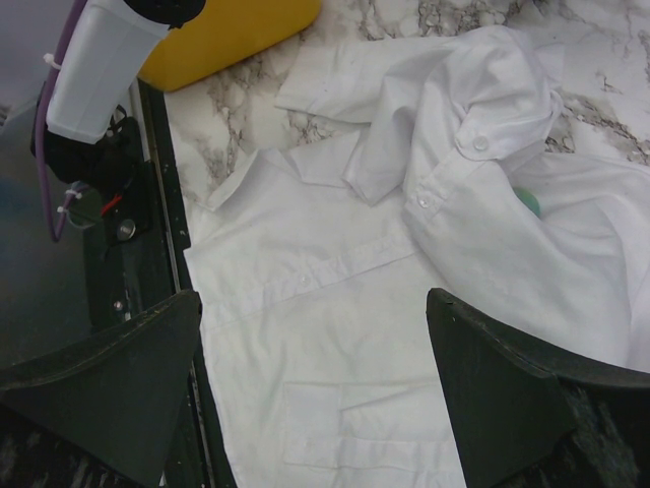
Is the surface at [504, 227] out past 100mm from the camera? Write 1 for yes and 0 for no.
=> 1
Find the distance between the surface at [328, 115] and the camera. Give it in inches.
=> 18.9in.
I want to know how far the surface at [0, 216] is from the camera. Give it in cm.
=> 62.9cm.
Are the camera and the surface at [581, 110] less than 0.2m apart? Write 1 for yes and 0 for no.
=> 0
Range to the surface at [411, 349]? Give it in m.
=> 0.370m.
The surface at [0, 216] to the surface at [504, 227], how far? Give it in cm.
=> 73.5cm.
